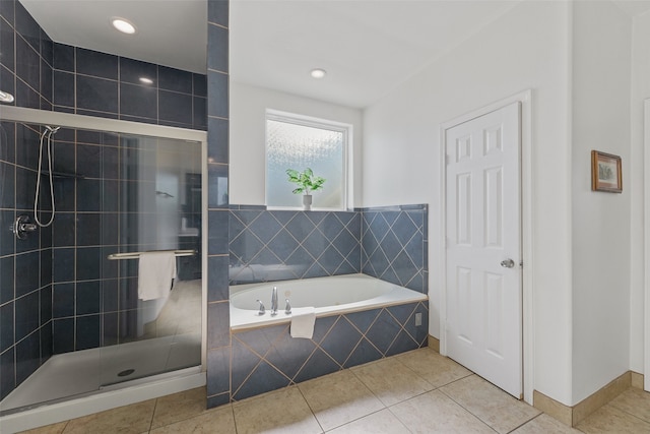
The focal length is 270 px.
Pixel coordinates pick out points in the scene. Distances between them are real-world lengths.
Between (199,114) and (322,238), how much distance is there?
1822 mm

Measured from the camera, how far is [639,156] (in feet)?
6.16

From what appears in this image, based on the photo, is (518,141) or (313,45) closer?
(518,141)

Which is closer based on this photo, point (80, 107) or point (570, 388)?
point (570, 388)

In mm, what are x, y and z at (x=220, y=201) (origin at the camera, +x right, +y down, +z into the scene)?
(-659, -96, 1725)

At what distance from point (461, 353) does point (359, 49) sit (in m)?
2.60

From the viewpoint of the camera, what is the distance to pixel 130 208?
203 cm

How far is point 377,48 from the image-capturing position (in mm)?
2240

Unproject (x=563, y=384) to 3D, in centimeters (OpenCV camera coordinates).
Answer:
(136, 96, 155)

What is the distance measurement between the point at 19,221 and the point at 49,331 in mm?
904

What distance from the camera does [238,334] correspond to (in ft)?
5.70

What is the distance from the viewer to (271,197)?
3.07 metres

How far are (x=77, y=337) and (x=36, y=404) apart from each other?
28.3 inches

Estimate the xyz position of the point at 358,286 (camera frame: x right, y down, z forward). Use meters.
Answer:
(0.37, 0.78, 3.07)

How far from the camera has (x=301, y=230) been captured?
10.0 ft

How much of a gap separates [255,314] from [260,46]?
2099 millimetres

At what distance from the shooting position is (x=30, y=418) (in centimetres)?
150

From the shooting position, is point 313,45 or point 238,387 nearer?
point 238,387

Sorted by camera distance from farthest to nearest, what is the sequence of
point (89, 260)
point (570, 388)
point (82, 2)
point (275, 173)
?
1. point (275, 173)
2. point (89, 260)
3. point (82, 2)
4. point (570, 388)

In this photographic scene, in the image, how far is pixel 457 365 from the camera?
217 centimetres

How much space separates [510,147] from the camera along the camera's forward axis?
181 centimetres

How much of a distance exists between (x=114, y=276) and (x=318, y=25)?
2.37 m

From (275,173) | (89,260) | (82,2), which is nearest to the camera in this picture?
(82,2)
